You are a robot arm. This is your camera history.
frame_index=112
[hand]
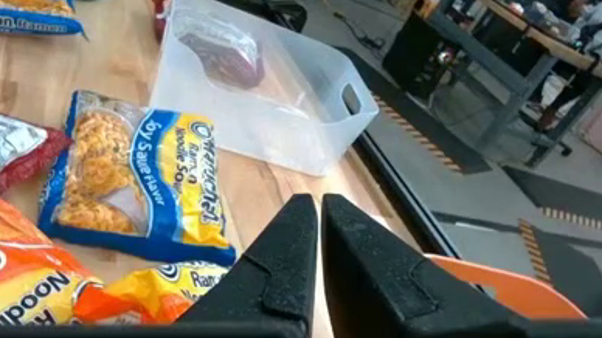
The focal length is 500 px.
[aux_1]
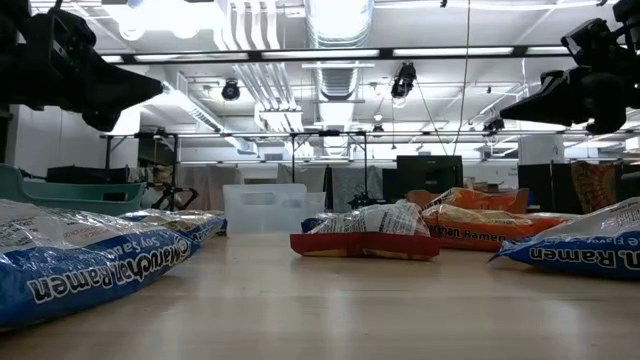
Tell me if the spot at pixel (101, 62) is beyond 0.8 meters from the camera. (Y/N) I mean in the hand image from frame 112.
N
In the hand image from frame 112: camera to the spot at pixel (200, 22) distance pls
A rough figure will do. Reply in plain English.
Roughly 0.5 meters from the viewpoint.
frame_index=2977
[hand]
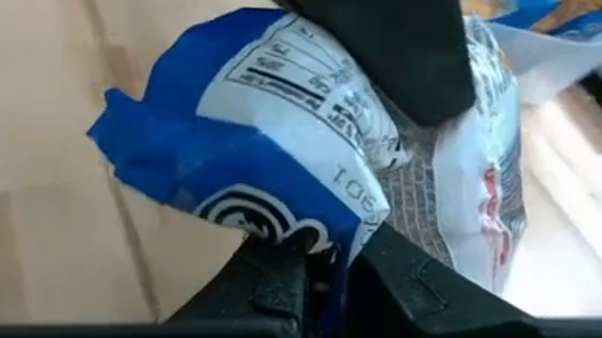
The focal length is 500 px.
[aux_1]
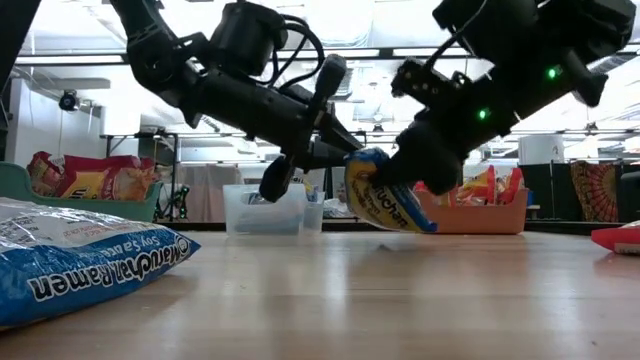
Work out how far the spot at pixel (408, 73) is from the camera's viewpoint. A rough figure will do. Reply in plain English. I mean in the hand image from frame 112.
The camera is 3.2 meters from the spot at pixel (408, 73).
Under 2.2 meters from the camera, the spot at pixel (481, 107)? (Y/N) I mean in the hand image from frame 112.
N
